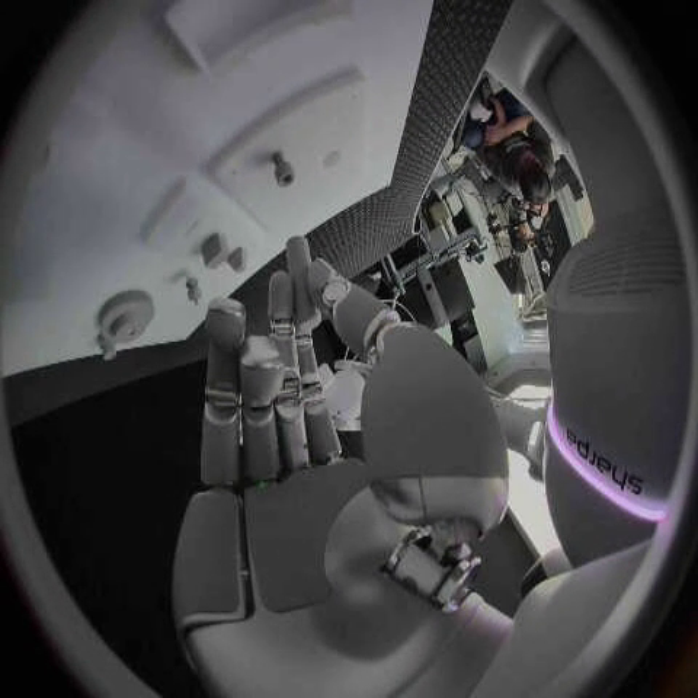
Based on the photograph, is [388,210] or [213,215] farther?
[388,210]

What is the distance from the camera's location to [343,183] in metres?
0.186

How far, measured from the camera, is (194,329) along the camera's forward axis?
270mm

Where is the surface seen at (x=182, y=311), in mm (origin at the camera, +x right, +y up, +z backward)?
(-215, 39, -205)

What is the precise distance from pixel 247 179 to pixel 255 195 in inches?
0.74

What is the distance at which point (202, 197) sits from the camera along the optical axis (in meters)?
0.102

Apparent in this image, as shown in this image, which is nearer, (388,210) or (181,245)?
(181,245)

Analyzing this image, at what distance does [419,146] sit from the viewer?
0.180 metres

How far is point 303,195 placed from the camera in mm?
167

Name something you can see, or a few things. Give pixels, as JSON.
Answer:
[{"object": "board", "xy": [87, 175]}]

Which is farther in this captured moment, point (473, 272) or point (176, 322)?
point (473, 272)

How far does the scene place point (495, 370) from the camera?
9.345 ft

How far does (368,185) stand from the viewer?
0.703 feet

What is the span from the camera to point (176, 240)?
115 mm

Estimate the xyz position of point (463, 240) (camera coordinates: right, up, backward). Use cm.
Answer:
(78.9, 57.2, -107.9)

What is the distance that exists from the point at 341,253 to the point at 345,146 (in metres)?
0.257

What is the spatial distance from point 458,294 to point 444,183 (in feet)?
1.939

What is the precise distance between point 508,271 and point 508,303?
1.637 feet
